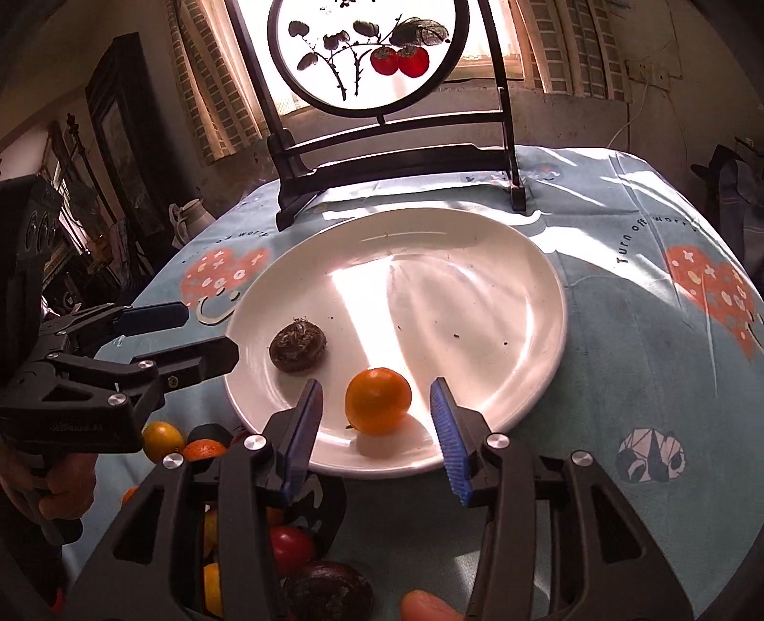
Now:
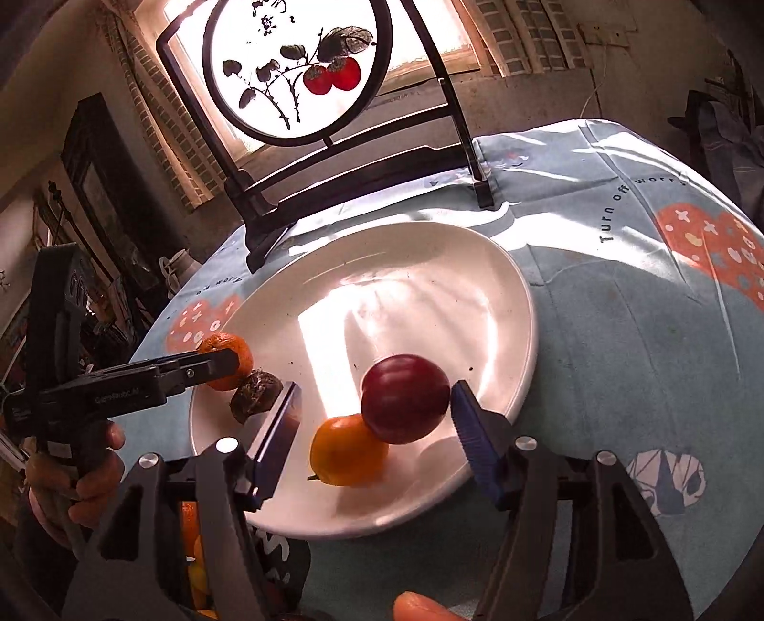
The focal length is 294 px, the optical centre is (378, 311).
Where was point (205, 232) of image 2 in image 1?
[219, 186]
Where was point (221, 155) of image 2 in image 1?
[268, 111]
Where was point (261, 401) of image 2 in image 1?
[308, 349]
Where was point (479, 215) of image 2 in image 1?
[512, 217]
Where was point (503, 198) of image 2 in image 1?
[536, 206]
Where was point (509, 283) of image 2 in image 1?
[543, 279]
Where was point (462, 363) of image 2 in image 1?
[498, 338]
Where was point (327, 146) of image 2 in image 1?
[379, 124]
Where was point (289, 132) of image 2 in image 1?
[344, 102]
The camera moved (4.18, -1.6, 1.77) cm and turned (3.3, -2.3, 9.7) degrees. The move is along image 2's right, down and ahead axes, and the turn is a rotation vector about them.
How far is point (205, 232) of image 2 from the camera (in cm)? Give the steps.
In image 1: (219, 186)
Lens distortion: too large to triangulate
Depth ≈ 128.5 cm
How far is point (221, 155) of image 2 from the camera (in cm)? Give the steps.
In image 1: (268, 111)
Lens distortion: too large to triangulate
Depth ≈ 36.1 cm
